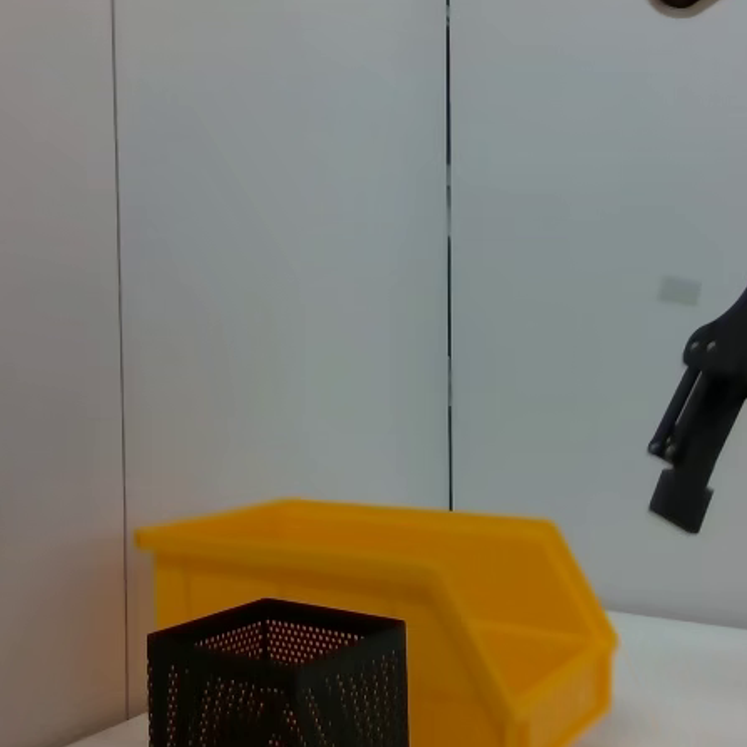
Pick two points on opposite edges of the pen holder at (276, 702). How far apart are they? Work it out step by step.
Actual size: about 9.6 cm
Edge pixels: (149, 696), (406, 696)
Size in the image = 406 - 149 = 257 px
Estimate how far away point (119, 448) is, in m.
0.61
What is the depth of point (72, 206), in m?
0.58
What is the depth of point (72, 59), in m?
0.58
